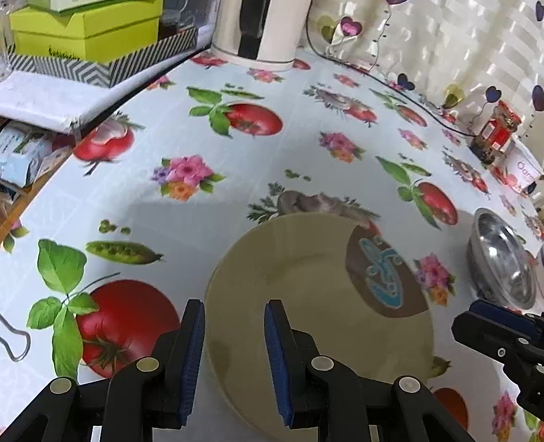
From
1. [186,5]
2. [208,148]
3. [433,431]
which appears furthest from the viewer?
[186,5]

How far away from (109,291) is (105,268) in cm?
1.7

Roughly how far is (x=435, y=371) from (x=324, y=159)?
0.227 m

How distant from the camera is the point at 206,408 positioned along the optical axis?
0.440 feet

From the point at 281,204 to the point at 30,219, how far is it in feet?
0.678

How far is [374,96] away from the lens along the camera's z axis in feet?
1.578

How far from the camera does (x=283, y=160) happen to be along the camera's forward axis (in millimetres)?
278

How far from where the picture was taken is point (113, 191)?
20.6cm

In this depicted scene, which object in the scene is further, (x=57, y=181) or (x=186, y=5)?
(x=186, y=5)

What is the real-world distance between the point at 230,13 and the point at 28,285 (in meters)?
0.427

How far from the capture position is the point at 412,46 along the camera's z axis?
0.478 meters

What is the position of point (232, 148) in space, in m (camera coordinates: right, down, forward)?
(-0.037, -0.070, 0.270)

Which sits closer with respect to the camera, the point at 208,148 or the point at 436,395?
the point at 436,395

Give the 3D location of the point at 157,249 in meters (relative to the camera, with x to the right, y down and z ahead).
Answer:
(-0.078, 0.019, 0.187)

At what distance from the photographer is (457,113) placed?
57.2 centimetres

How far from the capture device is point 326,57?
0.561 metres

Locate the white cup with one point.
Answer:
(523, 166)

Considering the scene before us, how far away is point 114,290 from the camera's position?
161 mm
